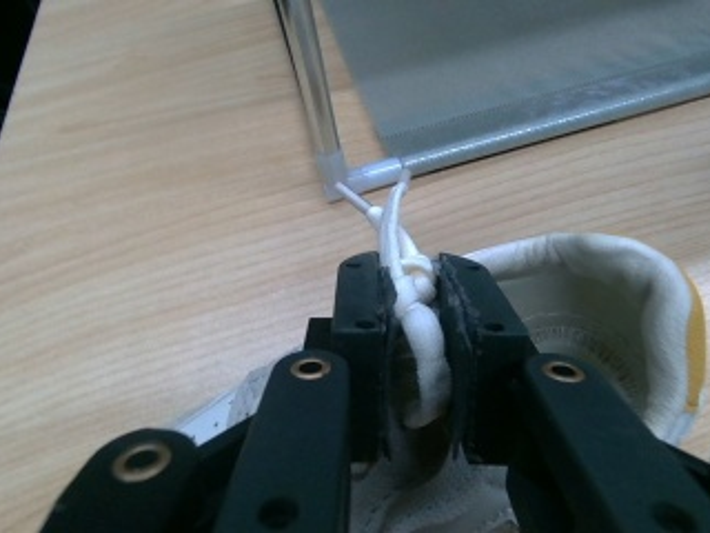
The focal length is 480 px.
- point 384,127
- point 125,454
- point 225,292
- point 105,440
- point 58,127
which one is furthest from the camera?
point 58,127

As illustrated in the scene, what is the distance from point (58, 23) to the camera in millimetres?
360

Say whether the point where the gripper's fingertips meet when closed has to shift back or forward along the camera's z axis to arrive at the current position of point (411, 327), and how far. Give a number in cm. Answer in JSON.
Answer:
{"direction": "back", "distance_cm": 2.1}

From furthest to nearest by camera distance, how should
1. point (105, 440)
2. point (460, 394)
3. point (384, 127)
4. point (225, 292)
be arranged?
point (384, 127), point (225, 292), point (105, 440), point (460, 394)

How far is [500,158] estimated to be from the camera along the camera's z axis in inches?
8.61

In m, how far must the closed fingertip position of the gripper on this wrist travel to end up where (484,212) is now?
0.104

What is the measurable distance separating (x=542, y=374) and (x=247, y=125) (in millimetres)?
223

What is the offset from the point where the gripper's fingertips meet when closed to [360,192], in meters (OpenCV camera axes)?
(-0.009, -0.041, 0.101)

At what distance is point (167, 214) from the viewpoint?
22.7 centimetres

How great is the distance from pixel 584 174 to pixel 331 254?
115 mm

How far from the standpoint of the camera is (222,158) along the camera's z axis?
245mm

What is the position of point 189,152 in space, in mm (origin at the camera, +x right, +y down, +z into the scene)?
(-86, -59, 251)

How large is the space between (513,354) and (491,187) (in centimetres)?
14.4

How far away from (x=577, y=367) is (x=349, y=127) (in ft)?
0.636

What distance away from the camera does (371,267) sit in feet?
0.348

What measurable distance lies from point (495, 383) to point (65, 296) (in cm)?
19.5

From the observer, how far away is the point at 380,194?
0.705 ft

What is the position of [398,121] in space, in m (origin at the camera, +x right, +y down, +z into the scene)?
(0.022, -0.072, 0.239)

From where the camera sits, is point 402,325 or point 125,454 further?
point 402,325

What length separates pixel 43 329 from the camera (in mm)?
199

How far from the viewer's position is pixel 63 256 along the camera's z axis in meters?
0.221

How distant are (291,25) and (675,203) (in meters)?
0.165

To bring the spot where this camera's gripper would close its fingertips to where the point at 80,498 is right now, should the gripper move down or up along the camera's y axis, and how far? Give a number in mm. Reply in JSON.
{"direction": "down", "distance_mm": 18}

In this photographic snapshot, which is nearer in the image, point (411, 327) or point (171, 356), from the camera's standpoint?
point (411, 327)

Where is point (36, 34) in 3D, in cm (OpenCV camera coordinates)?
(-23.5, -17.1, 35.6)

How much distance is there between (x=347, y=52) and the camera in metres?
0.280

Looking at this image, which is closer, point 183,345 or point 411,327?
point 411,327
